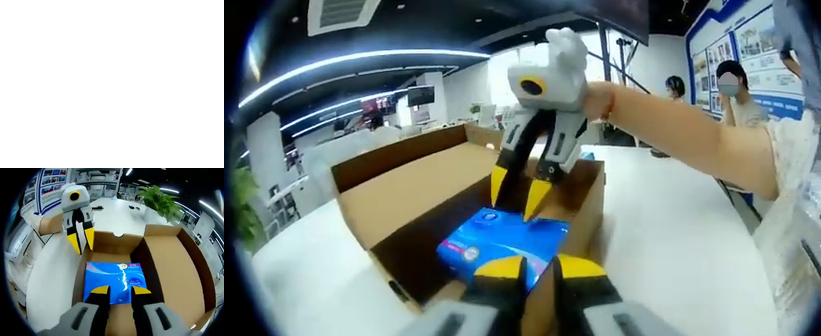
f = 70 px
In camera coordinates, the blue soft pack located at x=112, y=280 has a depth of 14.1 cm.
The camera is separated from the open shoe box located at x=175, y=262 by 14.3 cm.
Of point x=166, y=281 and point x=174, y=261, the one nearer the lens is point x=166, y=281.
